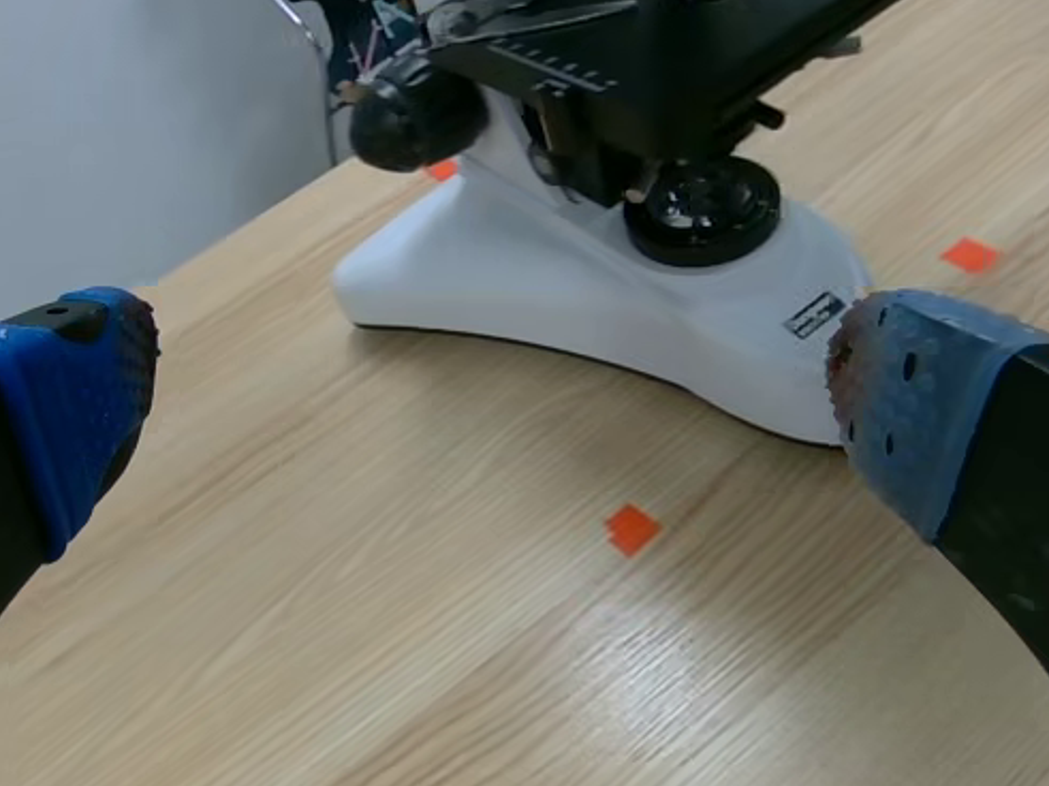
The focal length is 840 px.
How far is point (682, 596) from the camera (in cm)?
32.2
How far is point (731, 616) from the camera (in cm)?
31.1
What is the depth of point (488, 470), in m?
0.395
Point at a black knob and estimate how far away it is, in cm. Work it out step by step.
Pixel: (421, 112)
Edge pixels: (366, 90), (463, 148)
Size in pixels = √((463 - 366)² + (148 - 90)²) = 113 px
Actual size ≈ 5.2 cm
Distance = focal length · actual size / size in pixels = 840 · 5.2 / 113 = 38.7 cm
